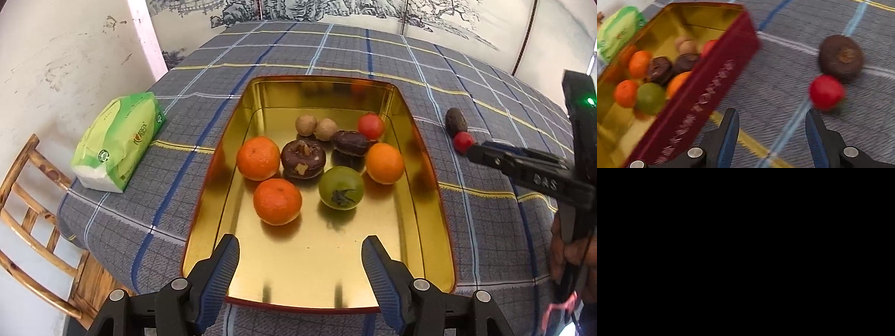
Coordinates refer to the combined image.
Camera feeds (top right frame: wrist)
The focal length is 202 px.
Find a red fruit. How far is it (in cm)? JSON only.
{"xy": [827, 92], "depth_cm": 14.4}
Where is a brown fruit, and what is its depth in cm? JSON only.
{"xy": [840, 58], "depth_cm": 15.8}
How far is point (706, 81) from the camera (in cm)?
16.9
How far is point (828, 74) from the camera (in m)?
0.161
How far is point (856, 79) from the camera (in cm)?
16.8
